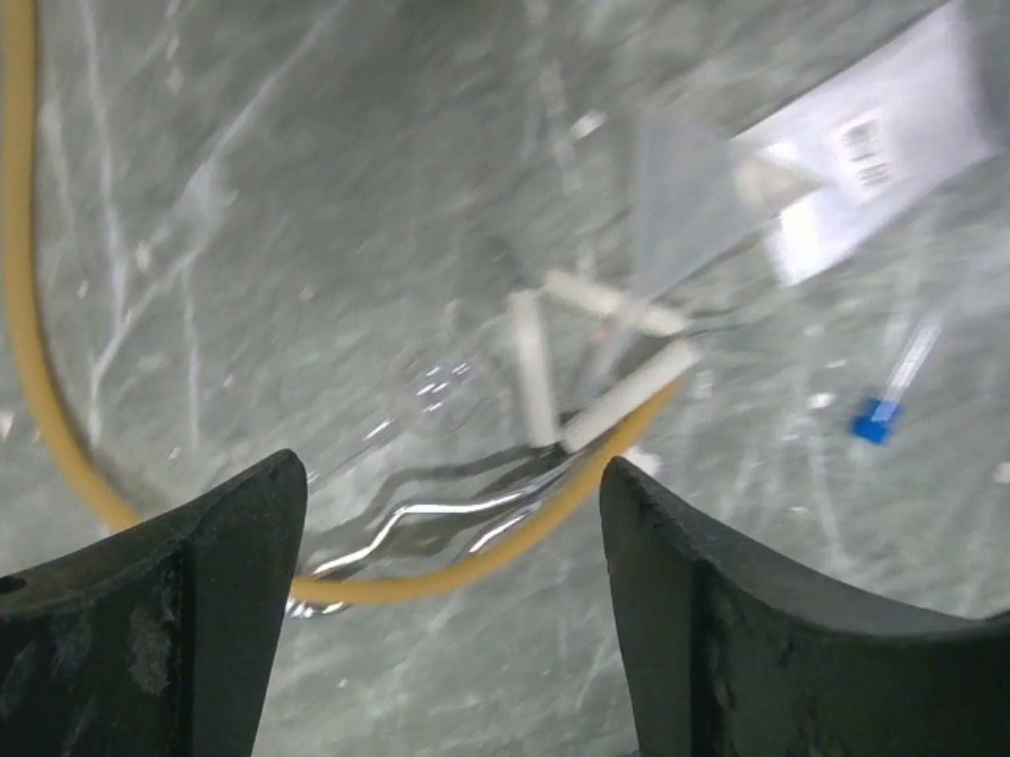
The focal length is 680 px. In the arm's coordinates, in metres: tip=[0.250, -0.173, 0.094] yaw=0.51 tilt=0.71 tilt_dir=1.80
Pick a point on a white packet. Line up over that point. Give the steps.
White packet: pixel (887, 130)
Going straight down, the gripper lands at: (404, 382)
Error right in the image ~ 0.174 m
Error up in the image ~ 0.088 m
Image right, in the arm's axes = (cos(yaw), sin(yaw)) = (cos(0.51), sin(0.51)) = (0.873, 0.488)
Image up, in the arm's axes = (-sin(yaw), cos(yaw)) = (-0.488, 0.873)
Move = error right * image right + error up * image up = 0.174 * (0.873, 0.488) + 0.088 * (-0.488, 0.873) = (0.109, 0.162) m
Target = tip + move = (0.250, -0.173) + (0.109, 0.162) = (0.359, -0.011) m
Distance to move = sqrt(0.109**2 + 0.162**2) = 0.195 m
Already lined up (within 0.02 m)? 0.195 >= 0.02, so no
